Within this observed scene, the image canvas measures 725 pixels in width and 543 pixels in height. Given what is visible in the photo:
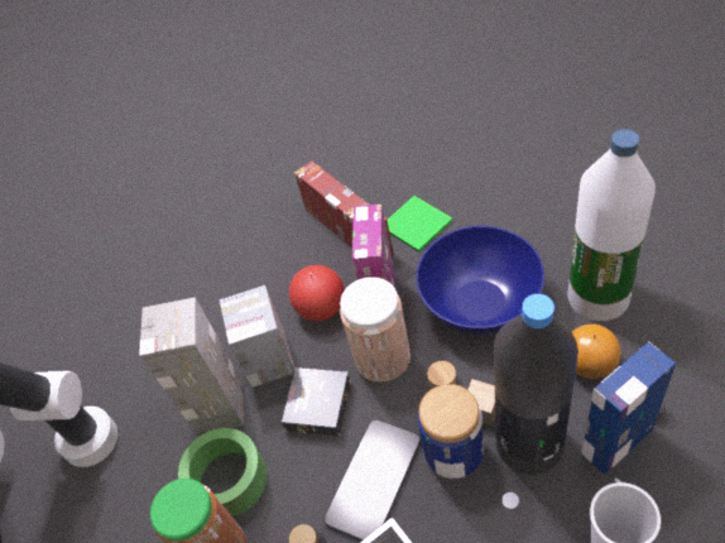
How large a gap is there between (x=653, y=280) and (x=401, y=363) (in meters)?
0.394

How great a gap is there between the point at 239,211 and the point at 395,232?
0.284 meters

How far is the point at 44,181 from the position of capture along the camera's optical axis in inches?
56.50

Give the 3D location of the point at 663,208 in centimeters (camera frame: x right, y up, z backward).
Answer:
(47.2, 9.8, -118.3)

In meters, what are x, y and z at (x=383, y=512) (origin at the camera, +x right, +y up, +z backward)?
(0.026, -0.300, -0.951)

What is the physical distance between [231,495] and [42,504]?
0.283m

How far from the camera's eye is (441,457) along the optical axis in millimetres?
923

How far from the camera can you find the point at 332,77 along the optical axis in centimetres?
149.9

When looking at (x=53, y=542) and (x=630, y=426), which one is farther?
(x=53, y=542)

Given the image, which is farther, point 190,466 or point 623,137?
point 190,466

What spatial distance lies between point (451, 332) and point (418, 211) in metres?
0.237

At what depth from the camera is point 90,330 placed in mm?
1204

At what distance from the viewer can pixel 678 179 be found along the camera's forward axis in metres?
1.214

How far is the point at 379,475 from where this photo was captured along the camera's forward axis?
980 mm

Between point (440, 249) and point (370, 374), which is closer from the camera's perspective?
point (370, 374)

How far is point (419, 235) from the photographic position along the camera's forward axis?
1213 mm

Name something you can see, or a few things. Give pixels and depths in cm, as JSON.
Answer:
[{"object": "box", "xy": [191, 365], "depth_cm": 92.7}, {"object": "jar", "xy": [451, 431], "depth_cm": 88.5}, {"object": "bottle", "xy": [610, 230], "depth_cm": 92.4}]

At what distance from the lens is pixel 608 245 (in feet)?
3.108
